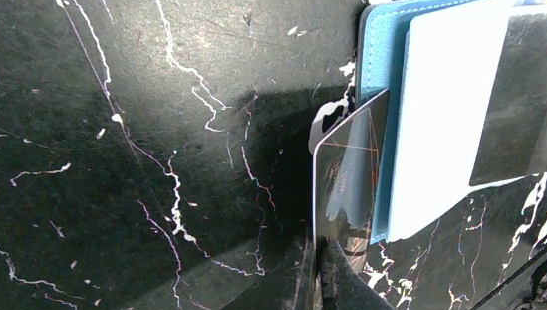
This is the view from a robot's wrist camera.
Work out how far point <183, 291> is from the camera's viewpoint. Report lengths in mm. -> About 150 millimetres.
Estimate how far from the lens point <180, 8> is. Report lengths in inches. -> Roughly 4 inches from the viewpoint.
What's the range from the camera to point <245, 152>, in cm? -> The depth is 14 centimetres.
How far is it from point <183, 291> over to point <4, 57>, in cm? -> ~9 centimetres
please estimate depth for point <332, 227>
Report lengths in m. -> The camera is 0.15 metres from point <332, 227>.
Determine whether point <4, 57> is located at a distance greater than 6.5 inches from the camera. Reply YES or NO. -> NO.
